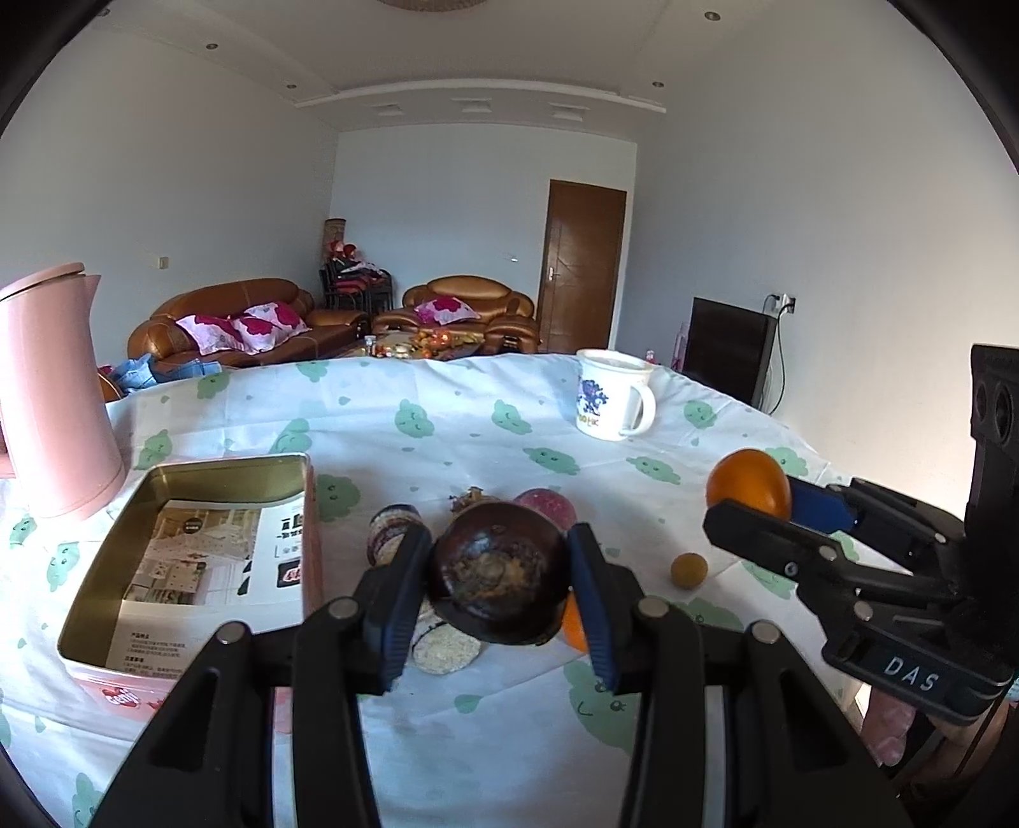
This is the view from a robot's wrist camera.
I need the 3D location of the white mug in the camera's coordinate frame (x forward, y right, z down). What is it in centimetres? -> (45.1, 14.2, -3.5)
